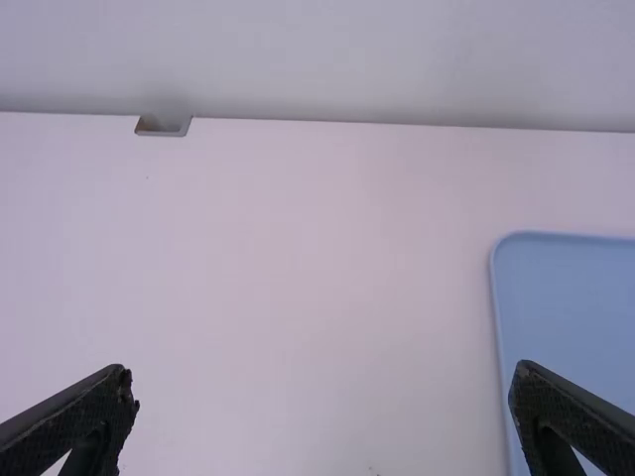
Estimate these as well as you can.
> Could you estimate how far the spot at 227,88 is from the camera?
Its depth is about 0.449 m.
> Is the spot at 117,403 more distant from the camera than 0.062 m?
Yes
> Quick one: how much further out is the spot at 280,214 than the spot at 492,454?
Looks like 0.108 m.
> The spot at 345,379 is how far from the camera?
That's 0.312 m.
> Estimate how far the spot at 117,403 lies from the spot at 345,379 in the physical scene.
About 0.244 m.
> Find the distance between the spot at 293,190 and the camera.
Approximately 0.403 m.
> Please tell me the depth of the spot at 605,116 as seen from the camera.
Close to 0.425 m.
